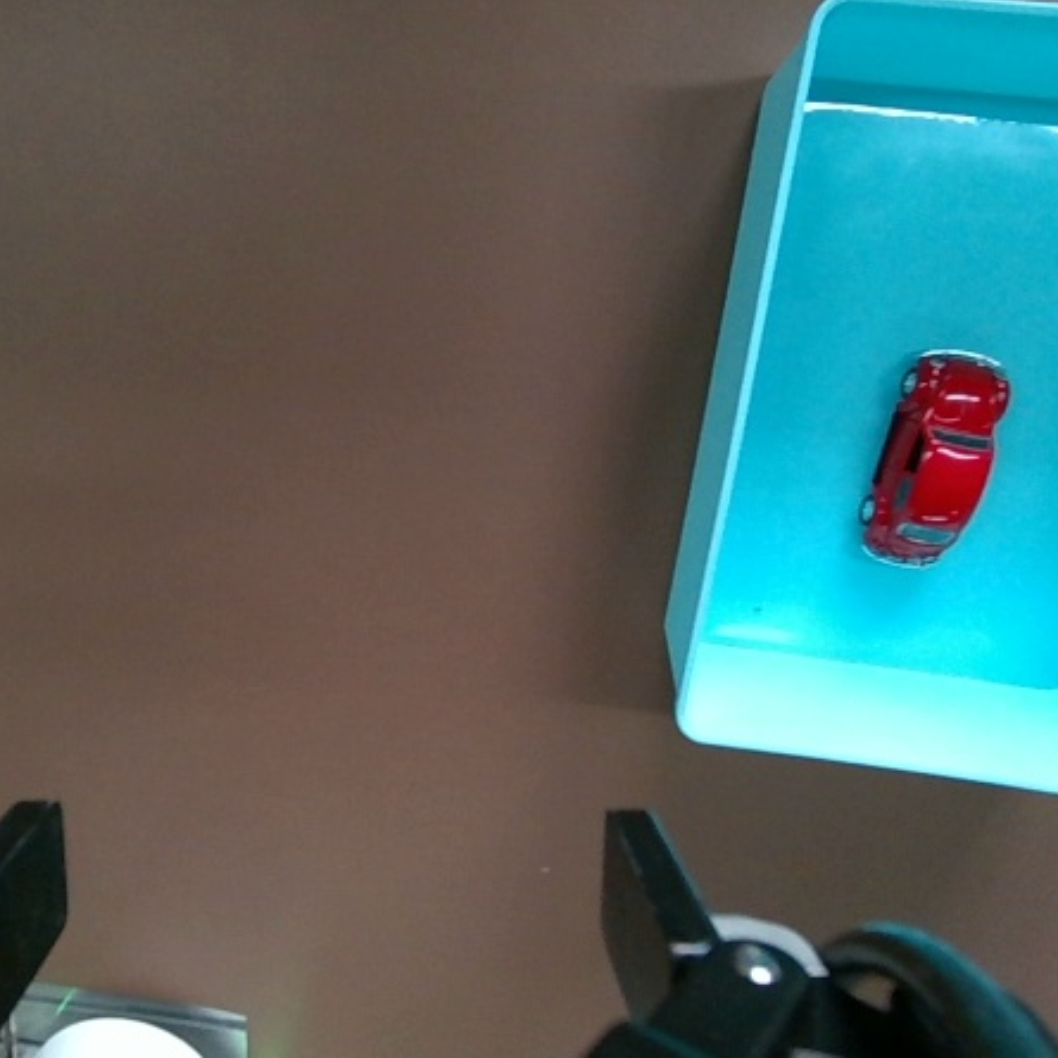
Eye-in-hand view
**I'm curious how long the red beetle toy is. [cm] Use a full sentence.**
The true length of the red beetle toy, not its pixel size, is 11.1 cm.

**What distance is the red beetle toy from the camera at in cm? Use a full sentence.**
The red beetle toy has a depth from the camera of 44.5 cm.

**What's the depth of the blue box in this frame in cm? Use a full sentence.**
The image puts the blue box at a depth of 44.7 cm.

